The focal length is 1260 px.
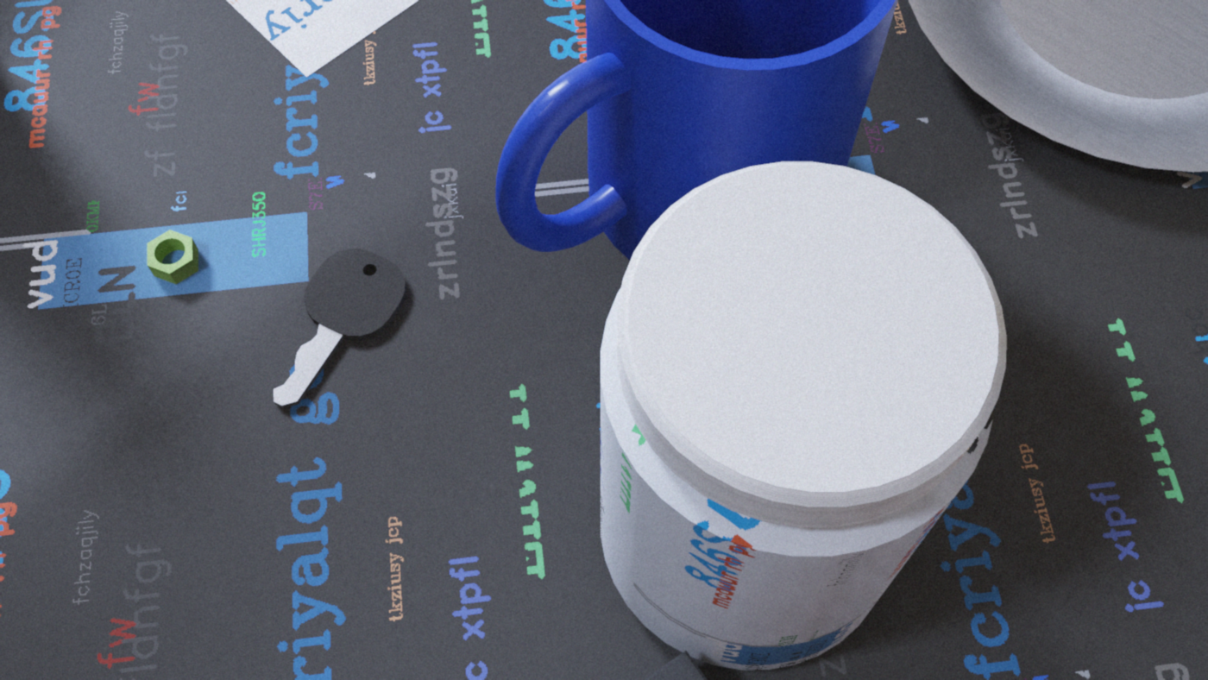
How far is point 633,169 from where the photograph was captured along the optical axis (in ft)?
1.08

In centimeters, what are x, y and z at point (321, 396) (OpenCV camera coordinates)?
(-7.8, 1.6, 35.1)

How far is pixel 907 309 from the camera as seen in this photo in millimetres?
227

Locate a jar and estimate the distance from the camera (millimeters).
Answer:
(788, 406), 218 millimeters

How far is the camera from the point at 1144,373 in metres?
0.35

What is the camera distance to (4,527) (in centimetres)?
33.3

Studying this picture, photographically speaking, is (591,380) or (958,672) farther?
(591,380)

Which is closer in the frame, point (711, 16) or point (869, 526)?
point (869, 526)

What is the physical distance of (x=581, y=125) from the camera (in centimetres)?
39.2

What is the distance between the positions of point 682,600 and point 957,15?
221mm

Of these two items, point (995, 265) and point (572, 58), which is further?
point (572, 58)

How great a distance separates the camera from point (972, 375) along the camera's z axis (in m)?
0.22

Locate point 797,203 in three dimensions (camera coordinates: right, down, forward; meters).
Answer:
(0.036, -0.026, 0.237)

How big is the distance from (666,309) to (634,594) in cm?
10.1

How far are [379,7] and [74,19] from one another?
3.89 inches

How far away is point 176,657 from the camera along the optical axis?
318 millimetres

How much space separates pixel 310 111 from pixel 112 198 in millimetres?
65

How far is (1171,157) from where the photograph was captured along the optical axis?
37.0 centimetres

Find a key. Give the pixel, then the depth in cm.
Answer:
(343, 312), 35.9 cm
